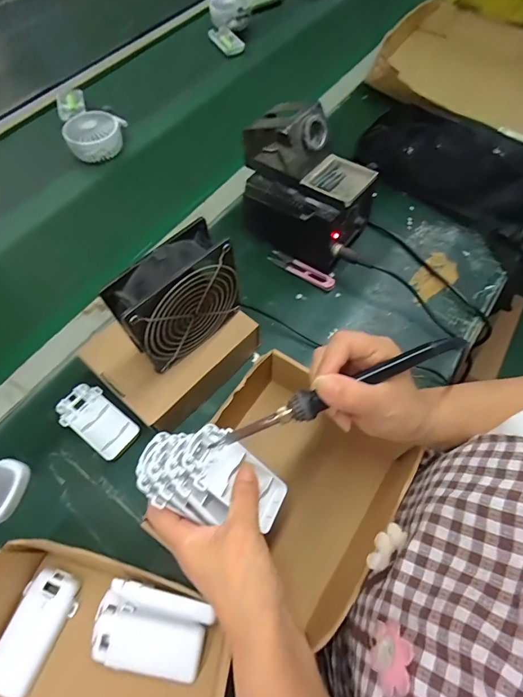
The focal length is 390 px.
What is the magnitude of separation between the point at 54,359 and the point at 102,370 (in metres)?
0.10

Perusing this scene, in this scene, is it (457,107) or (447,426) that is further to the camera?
(457,107)

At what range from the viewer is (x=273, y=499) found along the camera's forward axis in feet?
1.10

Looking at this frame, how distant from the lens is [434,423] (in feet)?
1.10

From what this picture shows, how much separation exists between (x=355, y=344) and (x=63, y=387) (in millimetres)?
360

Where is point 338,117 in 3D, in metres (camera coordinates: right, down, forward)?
(0.150, -0.448, 0.770)

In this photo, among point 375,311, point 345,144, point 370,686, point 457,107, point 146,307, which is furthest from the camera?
point 457,107

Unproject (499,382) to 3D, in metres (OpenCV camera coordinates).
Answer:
(0.240, 0.034, 0.394)

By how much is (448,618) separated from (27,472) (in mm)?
410

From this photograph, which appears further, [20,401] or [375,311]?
[375,311]

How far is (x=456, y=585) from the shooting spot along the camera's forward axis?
25.2 centimetres

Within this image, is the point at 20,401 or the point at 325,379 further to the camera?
the point at 20,401

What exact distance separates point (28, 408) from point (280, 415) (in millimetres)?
335

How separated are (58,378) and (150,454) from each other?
226mm

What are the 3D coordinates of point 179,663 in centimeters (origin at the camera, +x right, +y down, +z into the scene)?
(-7.0, 26.9, 33.0)

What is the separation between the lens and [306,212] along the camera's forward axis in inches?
19.40

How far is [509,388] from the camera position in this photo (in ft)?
1.26

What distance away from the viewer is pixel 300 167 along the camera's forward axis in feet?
1.58

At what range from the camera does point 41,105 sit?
71.9cm

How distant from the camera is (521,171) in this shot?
0.59m

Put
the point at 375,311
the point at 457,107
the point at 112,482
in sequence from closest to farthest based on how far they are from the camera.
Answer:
1. the point at 112,482
2. the point at 375,311
3. the point at 457,107

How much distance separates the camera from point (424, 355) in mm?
303

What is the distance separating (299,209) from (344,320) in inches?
5.94
